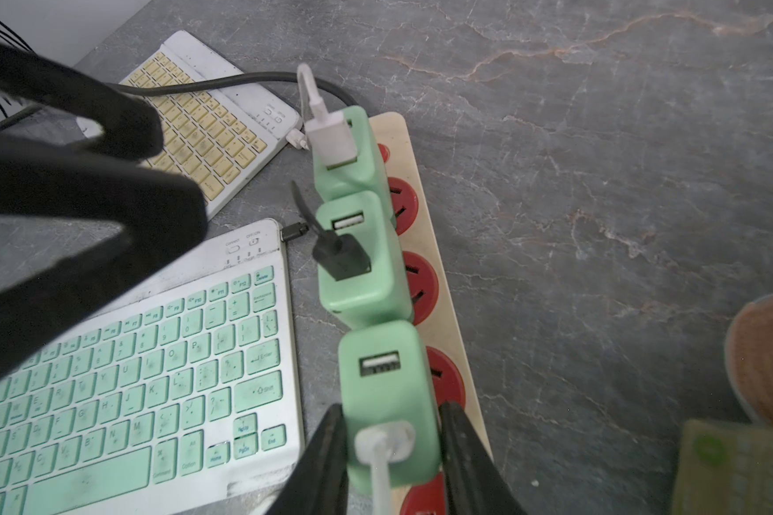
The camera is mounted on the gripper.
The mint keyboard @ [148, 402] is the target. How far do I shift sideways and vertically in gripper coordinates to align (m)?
left: 0.149 meters and down: 0.069 meters

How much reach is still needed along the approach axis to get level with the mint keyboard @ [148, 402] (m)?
approx. 0.058 meters

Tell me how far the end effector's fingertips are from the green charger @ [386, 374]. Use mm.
approx. 19 millimeters

